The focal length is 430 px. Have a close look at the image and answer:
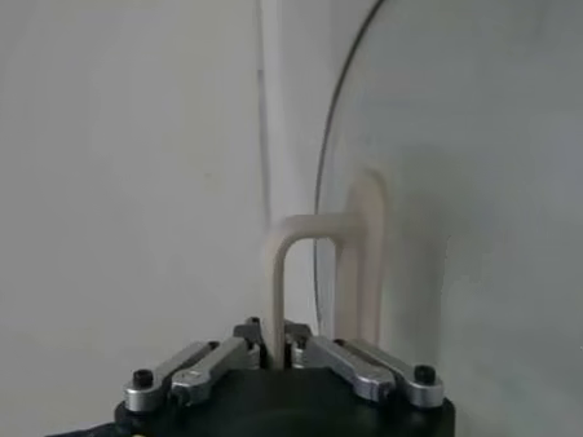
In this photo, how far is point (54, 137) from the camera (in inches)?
17.14

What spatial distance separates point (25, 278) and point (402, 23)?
0.469m

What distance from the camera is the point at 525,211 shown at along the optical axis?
0.493 ft

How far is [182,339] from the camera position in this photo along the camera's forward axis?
21.06 inches

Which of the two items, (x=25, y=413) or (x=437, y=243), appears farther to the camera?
(x=25, y=413)

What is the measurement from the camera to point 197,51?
457 mm

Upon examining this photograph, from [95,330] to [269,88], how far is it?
35.5 centimetres

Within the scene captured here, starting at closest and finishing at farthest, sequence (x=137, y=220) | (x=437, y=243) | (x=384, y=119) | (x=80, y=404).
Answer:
(x=437, y=243), (x=384, y=119), (x=137, y=220), (x=80, y=404)

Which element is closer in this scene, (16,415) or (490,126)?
(490,126)

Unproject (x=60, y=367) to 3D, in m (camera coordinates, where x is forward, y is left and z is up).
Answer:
(0.498, 0.290, -0.187)

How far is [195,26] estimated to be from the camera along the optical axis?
451mm

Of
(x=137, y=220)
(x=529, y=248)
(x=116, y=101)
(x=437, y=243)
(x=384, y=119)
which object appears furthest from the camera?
(x=137, y=220)

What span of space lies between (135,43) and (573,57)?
416mm

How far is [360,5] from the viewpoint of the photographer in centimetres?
24.4

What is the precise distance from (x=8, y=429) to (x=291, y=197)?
0.470 meters

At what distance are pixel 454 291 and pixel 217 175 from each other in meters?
0.353

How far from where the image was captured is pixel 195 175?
1.604 ft

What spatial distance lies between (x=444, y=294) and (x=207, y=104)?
35.9 centimetres

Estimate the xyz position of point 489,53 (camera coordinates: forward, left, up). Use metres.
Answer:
(0.158, -0.068, 0.057)

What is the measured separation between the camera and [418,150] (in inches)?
8.03

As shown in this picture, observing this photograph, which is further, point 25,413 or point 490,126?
point 25,413

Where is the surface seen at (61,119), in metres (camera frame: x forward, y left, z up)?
(0.433, 0.246, 0.106)

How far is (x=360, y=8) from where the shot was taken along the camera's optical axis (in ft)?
0.800
